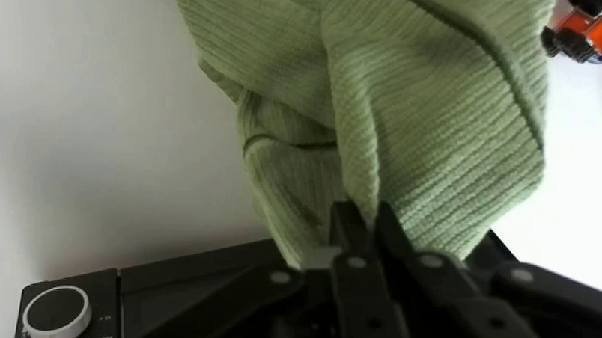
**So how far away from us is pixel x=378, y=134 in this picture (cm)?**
About 16.9 cm.

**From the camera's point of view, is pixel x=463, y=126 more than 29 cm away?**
Nope.

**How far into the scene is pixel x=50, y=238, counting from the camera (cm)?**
41.4 cm.

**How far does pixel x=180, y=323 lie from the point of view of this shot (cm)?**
Roughly 10.3 cm from the viewpoint.

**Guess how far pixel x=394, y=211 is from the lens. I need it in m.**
It's roughly 0.162 m from the lens.

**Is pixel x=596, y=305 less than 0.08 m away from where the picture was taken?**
Nope.

